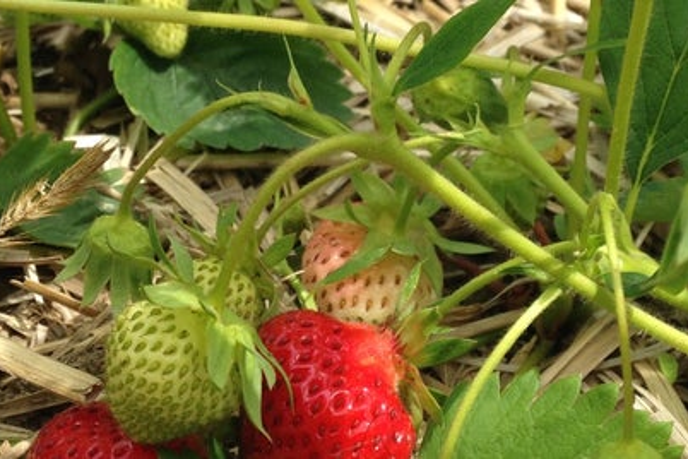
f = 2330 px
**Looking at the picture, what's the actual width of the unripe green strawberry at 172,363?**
2.7 cm or so.

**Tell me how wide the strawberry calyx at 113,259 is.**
Close to 2.0 cm.

